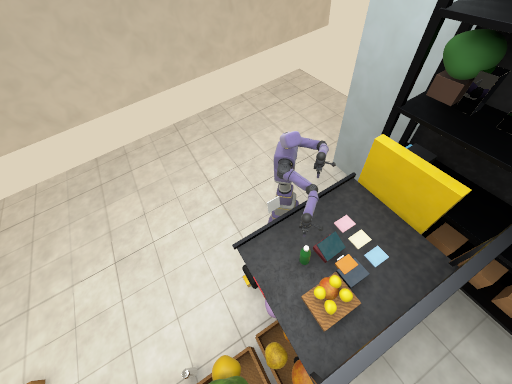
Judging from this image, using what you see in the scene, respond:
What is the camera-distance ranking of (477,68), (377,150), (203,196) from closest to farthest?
(477,68), (377,150), (203,196)

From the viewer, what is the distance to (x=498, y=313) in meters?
1.534

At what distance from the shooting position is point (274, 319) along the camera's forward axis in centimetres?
218.2

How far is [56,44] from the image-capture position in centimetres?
373.5

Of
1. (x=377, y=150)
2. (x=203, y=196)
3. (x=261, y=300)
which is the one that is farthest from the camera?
(x=203, y=196)

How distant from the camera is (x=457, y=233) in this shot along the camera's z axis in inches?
68.24

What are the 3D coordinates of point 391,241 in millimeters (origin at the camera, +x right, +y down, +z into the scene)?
(974, 356, 1592)

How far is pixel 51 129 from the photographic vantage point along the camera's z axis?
4.490 metres

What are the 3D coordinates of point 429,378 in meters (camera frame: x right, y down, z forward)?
(1.415, 1.521, 1.806)

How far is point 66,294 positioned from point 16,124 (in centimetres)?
371.4

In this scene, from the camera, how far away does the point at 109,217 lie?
316.6cm

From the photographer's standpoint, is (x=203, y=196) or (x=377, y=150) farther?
(x=203, y=196)

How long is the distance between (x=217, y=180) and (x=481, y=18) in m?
2.892

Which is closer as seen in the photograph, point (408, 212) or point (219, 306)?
point (408, 212)

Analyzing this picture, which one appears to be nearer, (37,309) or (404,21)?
(404,21)

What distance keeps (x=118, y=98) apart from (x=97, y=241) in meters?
3.292

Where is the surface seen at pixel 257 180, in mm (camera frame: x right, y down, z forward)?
(22, -167, 3226)

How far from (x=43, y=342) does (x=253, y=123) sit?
3.937 m

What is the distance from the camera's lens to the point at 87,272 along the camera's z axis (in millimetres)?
2716

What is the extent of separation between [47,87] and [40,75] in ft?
0.676

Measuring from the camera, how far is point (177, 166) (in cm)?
359.9

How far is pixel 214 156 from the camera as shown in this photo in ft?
11.905

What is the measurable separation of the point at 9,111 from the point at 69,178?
179.1 cm
